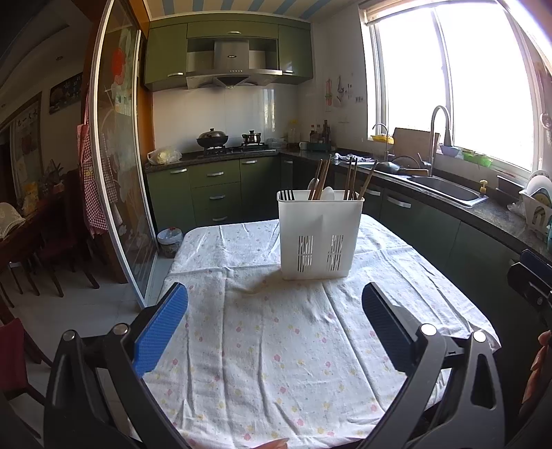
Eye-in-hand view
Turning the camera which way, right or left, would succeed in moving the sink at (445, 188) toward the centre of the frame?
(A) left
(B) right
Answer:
B
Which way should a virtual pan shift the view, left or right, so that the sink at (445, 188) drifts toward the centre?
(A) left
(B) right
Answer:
B
